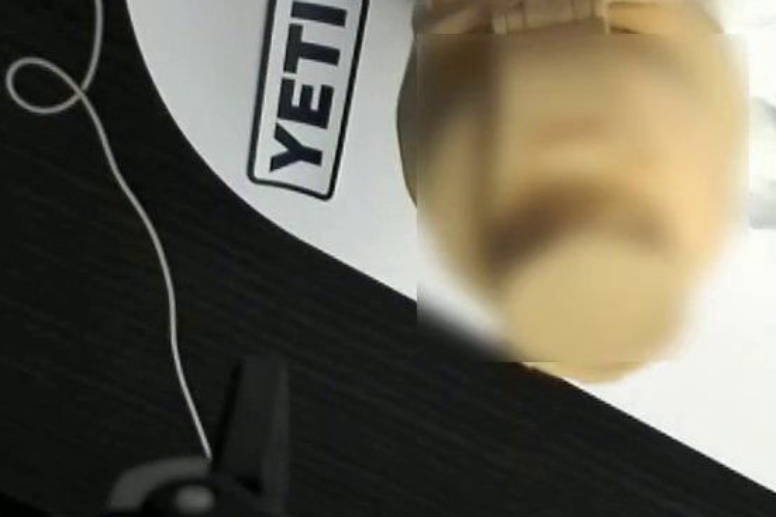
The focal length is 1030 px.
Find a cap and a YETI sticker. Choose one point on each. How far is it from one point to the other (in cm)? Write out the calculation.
Cap: at (595, 304), depth ≈ 21.3 cm
YETI sticker: at (310, 86), depth ≈ 46.6 cm
Gap across the image ≈ 11.7 cm
Depth gap = 46.6 - 21.3 = 25.3 cm
Distance = √(gap across the image² + depth gap²) = √(11.7² + 25.3²) = 27.9 cm
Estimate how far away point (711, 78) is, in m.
0.233
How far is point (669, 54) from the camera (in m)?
0.225
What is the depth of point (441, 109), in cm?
23.4
